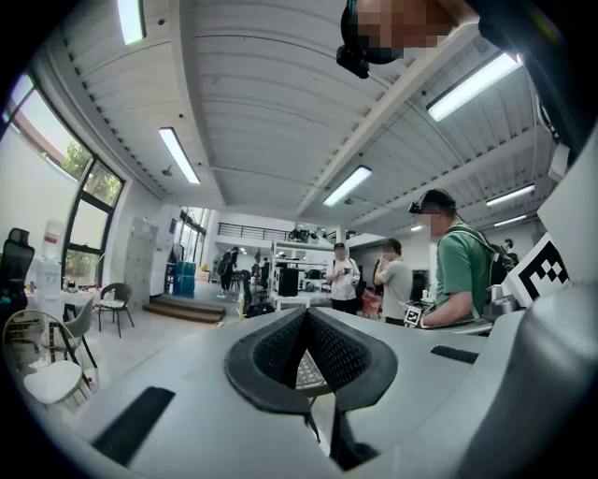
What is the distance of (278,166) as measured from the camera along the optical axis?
2.159 m

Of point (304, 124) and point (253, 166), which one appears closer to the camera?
point (304, 124)

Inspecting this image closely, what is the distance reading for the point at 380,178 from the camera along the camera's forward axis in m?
2.233

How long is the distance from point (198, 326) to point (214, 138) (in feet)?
9.942

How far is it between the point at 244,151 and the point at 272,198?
149.6 centimetres

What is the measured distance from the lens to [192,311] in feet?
7.716

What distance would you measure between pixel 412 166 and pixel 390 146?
0.650m

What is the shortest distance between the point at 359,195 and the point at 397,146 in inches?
54.63

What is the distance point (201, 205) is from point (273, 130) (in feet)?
9.289

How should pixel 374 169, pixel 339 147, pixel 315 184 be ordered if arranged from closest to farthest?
pixel 339 147, pixel 374 169, pixel 315 184

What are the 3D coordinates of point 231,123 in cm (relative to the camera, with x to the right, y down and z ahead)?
(-84.7, -141.4, 133.0)

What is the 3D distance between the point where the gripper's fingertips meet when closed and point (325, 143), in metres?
2.072

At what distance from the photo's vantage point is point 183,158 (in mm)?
1383

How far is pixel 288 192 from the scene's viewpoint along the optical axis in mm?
2948

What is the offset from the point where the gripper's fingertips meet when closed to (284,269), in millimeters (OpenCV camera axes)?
(-279, 467, 2205)

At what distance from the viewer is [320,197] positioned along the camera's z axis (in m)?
3.102

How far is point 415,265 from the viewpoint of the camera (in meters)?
4.490

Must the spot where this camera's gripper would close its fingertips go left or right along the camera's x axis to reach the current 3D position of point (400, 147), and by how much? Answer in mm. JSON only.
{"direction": "right", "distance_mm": 1376}

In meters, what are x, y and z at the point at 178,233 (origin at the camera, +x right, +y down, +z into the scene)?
(-4.558, -0.202, 4.320)

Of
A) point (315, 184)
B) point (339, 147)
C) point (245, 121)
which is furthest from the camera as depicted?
point (315, 184)

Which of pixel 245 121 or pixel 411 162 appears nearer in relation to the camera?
pixel 245 121

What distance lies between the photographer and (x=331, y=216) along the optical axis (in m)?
4.132

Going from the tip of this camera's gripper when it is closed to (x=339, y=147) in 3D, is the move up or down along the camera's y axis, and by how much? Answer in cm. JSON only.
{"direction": "up", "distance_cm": 131.2}

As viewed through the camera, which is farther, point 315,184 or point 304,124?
point 315,184

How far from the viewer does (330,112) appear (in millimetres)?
1224

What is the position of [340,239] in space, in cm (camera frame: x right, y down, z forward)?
(120.7, 3.5, 417.8)

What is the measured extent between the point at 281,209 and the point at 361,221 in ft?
7.659
